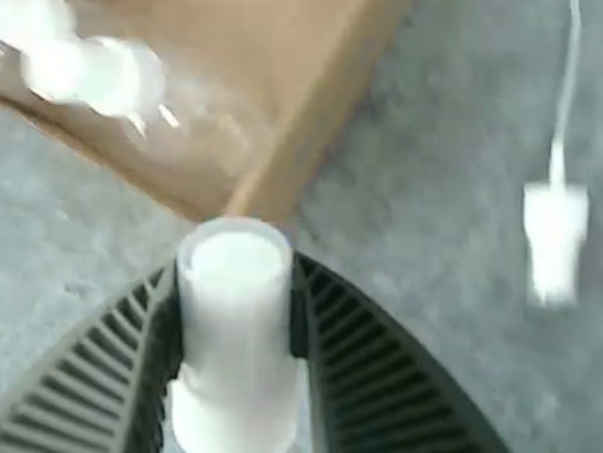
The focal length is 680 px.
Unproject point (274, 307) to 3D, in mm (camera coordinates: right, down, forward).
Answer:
(-5, 14, 122)

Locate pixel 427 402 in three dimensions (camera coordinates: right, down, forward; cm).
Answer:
(1.7, 2.4, 9.5)

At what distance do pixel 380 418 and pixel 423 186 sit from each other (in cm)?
20.1

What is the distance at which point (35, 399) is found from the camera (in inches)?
3.70

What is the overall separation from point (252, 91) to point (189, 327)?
218mm

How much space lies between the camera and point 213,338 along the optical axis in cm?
12.3

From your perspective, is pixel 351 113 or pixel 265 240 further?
pixel 351 113

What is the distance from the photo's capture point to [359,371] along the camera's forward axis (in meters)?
0.102

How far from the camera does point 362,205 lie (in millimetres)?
292

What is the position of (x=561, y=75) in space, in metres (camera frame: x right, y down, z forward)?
(0.103, -0.060, 0.275)

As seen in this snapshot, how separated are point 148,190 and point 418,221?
0.420ft

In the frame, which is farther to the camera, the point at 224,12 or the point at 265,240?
the point at 224,12

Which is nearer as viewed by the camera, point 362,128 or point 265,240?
point 265,240

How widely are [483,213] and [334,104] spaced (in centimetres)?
7.7

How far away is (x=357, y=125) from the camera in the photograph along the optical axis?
29.7 centimetres

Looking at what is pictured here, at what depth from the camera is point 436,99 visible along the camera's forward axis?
28.8 cm

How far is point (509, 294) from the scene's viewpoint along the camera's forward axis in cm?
27.2

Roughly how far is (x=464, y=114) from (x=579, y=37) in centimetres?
5.2

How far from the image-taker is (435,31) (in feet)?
0.953

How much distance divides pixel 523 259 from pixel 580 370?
45 mm

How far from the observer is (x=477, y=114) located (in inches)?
11.13
